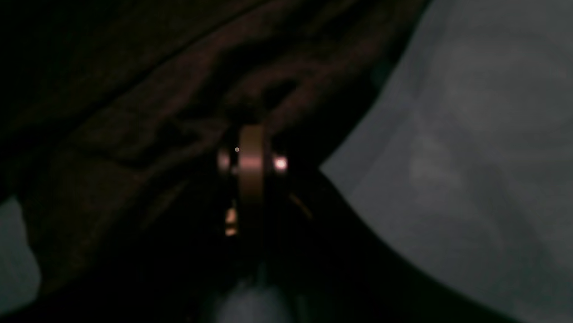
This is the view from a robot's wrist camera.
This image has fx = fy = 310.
What distance separates the point at [449, 230] from the camera, in centimeters?

Roughly 9.3 centimeters

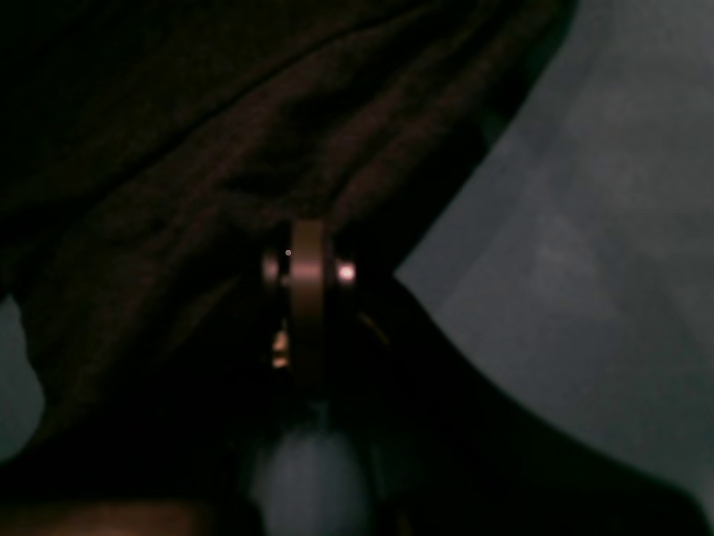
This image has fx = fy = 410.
What distance separates the point at [637, 27] from the camera, in centimeters?

Roughly 8.9 centimeters

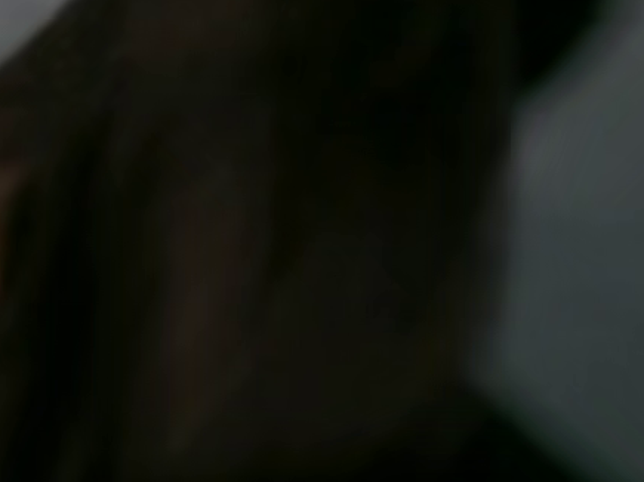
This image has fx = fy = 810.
What distance separates the point at [19, 25] from the camera, in centimeters?

Roughly 13.1 centimeters

